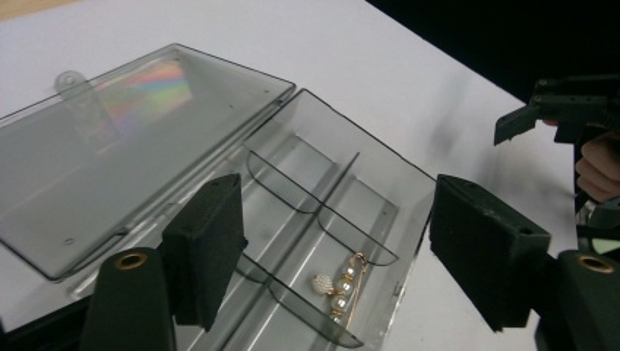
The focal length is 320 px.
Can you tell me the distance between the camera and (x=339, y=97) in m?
0.315

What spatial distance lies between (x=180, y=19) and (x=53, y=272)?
0.797ft

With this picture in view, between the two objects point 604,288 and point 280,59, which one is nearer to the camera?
point 604,288

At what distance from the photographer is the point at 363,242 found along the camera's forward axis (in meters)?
0.228

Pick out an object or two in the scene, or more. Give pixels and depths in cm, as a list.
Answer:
- box (410, 190): 24.1 cm

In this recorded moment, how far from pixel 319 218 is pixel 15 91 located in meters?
0.217

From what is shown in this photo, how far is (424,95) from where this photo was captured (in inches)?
14.64

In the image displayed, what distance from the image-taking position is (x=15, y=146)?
185mm

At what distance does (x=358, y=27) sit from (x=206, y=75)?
0.236 meters

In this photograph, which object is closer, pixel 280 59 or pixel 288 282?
pixel 288 282

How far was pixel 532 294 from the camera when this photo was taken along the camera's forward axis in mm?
69

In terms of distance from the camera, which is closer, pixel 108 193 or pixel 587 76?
pixel 108 193

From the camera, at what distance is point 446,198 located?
0.293 feet

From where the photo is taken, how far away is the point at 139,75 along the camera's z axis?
0.804 ft

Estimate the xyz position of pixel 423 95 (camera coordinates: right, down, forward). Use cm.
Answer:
(13.4, -9.3, 37.0)

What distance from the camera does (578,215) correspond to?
1.113ft

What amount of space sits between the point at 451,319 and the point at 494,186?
163 millimetres

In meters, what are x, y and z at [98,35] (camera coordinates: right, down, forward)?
(-0.170, -0.112, 0.254)
